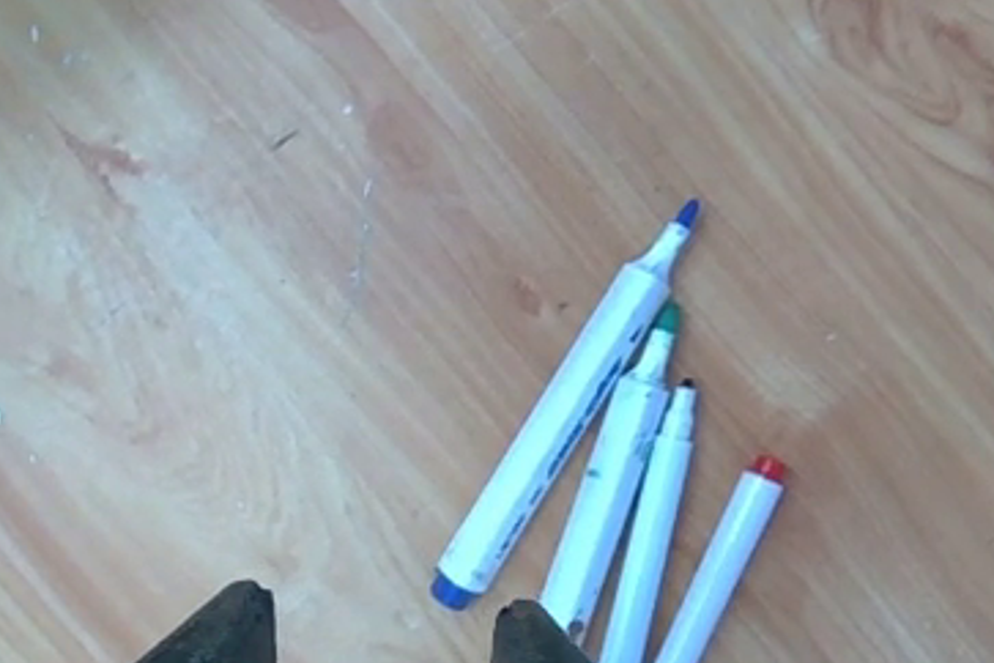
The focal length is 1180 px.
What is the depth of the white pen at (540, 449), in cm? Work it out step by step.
Real size ≈ 11.1 cm
Edge pixels: (444, 605), (693, 202)
Size in pixels = sqrt((693 - 444)^2 + (605 - 202)^2) = 474 px
Depth = focal length * real size / size in pixels = 1180 * 11.1 / 474 = 27.6 cm
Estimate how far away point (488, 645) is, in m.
0.294
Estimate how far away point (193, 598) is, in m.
0.302
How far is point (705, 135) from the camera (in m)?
0.278
